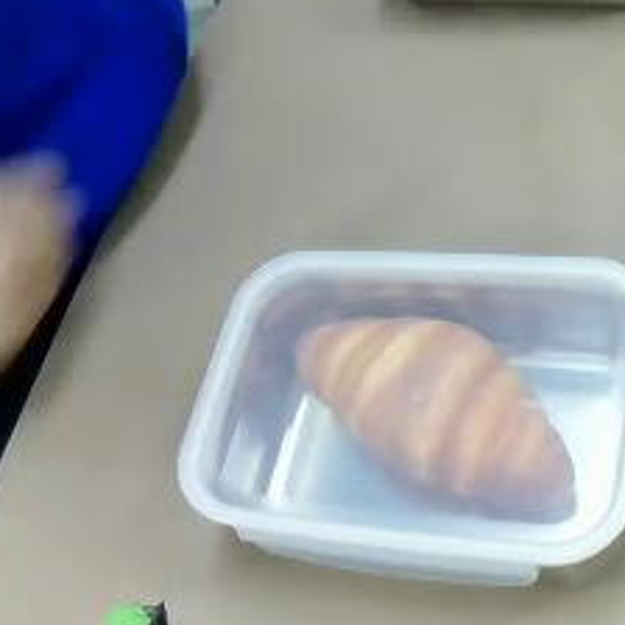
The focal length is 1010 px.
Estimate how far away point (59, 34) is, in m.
0.52
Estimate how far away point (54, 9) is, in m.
0.51
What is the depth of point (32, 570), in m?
0.47
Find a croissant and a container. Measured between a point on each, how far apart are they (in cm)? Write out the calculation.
Croissant: at (425, 397), depth ≈ 42.0 cm
Container: at (272, 467), depth ≈ 45.6 cm
Offset across the image ≈ 7.9 cm
Depth offset = 45.6 − 42.0 = 3.6 cm
Total distance = √(offset across the image² + depth offset²) = √(7.9² + 3.6²) = 8.7 cm
